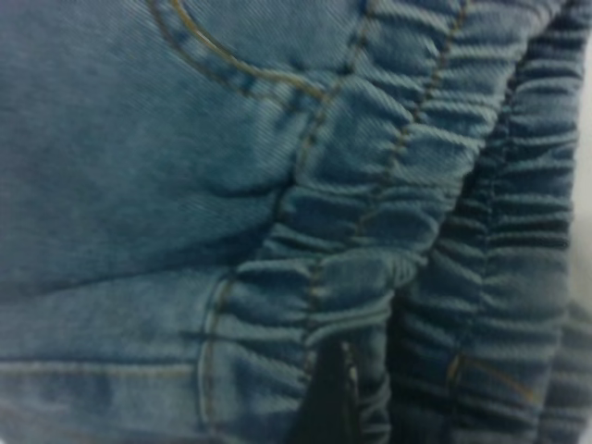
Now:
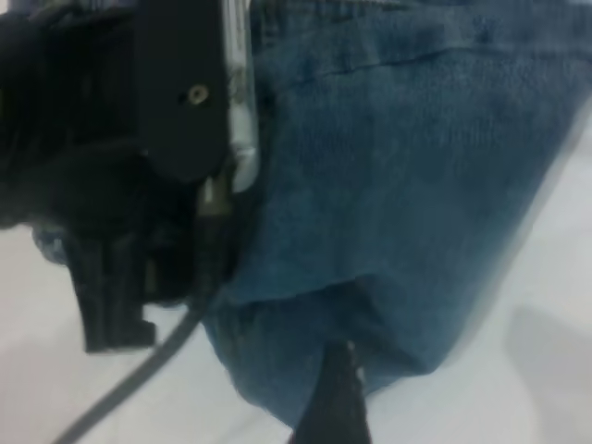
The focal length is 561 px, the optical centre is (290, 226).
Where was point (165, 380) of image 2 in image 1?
out of view
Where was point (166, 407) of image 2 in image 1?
out of view
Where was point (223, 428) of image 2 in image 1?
out of view
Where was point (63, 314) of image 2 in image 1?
out of view
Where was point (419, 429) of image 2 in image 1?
out of view
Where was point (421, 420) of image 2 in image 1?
out of view
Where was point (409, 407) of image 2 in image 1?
out of view
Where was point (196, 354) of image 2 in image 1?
out of view
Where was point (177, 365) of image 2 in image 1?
out of view
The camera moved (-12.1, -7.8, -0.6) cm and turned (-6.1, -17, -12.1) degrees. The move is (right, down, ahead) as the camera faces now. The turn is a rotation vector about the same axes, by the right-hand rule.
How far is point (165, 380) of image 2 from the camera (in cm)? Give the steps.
Match in image 1: out of view, so can't triangulate
Depth by eye ≈ 32.6 cm
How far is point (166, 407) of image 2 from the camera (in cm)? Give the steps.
Match in image 1: out of view, so can't triangulate
Depth by eye ≈ 32.3 cm
